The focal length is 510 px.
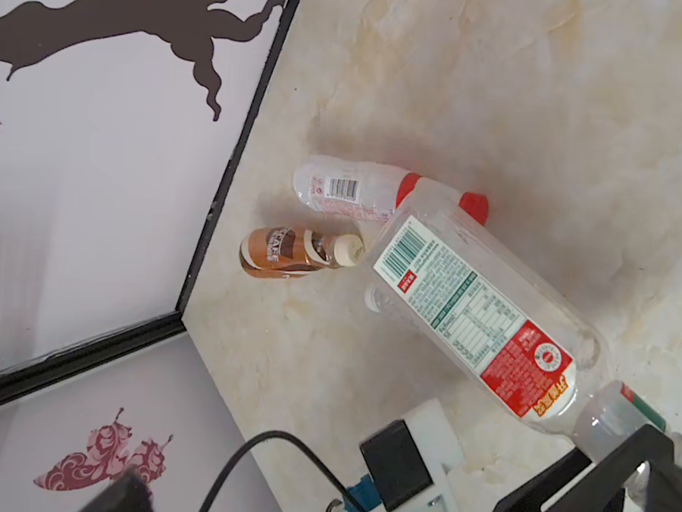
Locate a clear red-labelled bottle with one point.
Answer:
(465, 315)

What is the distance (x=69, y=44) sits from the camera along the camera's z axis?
0.52 metres

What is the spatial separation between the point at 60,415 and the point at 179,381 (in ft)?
0.60

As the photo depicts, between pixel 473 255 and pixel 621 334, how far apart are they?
0.19 meters

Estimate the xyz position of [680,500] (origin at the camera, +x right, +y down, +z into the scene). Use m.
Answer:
(0.056, 0.038, 0.082)

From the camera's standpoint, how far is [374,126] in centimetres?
51.8

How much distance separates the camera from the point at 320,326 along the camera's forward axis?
0.67m

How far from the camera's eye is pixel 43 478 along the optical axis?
0.83 meters

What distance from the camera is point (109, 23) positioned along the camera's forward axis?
527 millimetres

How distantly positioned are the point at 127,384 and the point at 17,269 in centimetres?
30.3

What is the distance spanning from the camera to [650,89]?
32.0 cm

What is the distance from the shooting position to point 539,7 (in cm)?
36.2

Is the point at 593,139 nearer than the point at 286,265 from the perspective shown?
Yes

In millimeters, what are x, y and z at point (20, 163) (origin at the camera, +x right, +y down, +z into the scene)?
(-349, -99, 599)

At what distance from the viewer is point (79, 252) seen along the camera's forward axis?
0.76 meters

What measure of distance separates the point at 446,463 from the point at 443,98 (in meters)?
0.30

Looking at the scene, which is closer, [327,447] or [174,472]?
[327,447]

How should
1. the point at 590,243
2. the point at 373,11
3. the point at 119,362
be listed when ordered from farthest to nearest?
1. the point at 119,362
2. the point at 373,11
3. the point at 590,243
